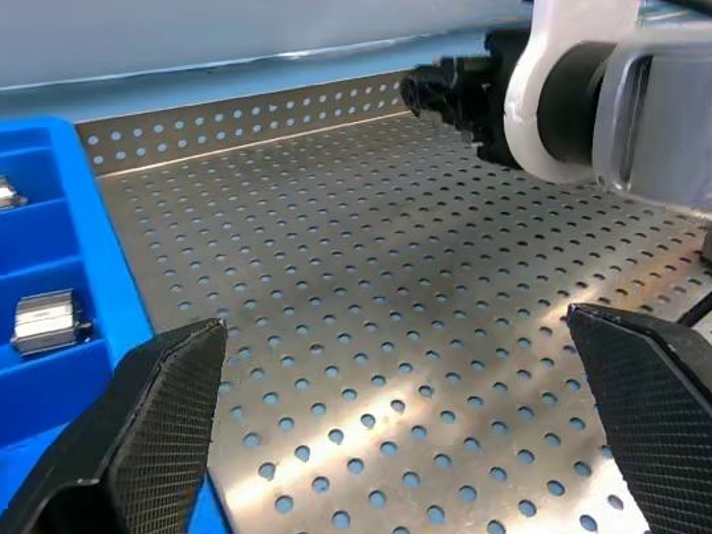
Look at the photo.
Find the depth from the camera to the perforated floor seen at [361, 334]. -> about 30.1 cm
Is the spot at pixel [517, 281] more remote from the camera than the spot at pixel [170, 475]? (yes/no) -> yes
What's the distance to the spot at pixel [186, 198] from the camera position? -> about 40.2 cm
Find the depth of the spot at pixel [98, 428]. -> about 6.7 cm
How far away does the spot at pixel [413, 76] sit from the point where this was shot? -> about 29.8 cm
